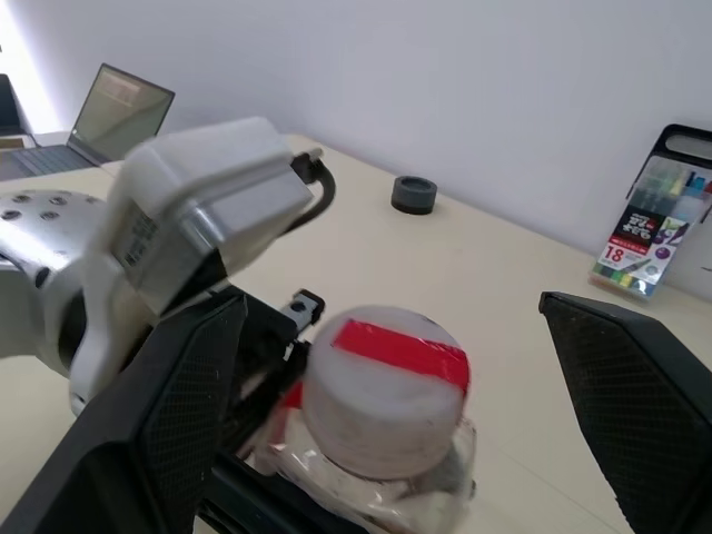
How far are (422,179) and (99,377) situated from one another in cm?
58.1

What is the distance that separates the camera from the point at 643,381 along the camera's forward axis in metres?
0.068

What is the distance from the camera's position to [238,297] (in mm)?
91

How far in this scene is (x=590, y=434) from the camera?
0.083m

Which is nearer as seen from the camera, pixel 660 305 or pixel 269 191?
pixel 269 191

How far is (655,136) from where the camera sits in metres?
0.521

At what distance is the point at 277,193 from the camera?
0.108 meters

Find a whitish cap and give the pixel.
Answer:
[386, 384]

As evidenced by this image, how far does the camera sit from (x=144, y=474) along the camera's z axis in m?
0.058

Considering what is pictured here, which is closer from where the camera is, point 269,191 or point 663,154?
point 269,191

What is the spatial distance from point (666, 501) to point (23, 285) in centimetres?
19.0

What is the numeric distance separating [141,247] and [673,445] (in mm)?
106

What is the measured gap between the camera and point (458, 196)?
698 mm

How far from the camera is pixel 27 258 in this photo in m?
0.157

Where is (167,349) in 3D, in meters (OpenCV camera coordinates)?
(-0.029, 0.013, 0.069)

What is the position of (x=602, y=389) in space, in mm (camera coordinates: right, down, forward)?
(45, 22, 79)

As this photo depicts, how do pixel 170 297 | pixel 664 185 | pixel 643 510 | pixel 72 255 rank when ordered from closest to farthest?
1. pixel 643 510
2. pixel 170 297
3. pixel 72 255
4. pixel 664 185
